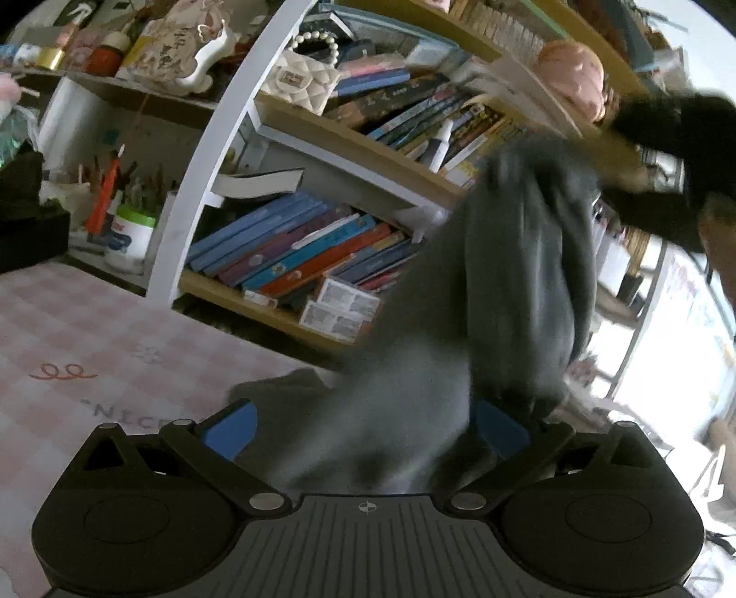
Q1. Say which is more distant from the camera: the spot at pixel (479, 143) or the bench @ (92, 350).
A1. spot at pixel (479, 143)

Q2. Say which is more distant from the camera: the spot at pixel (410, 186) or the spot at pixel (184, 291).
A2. spot at pixel (410, 186)

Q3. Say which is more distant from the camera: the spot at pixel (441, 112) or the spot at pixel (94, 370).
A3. spot at pixel (441, 112)

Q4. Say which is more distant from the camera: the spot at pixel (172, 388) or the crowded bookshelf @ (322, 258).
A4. crowded bookshelf @ (322, 258)

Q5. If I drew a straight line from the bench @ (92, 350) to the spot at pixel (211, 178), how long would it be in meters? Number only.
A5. 0.276

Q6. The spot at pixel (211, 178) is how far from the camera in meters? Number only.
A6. 0.404

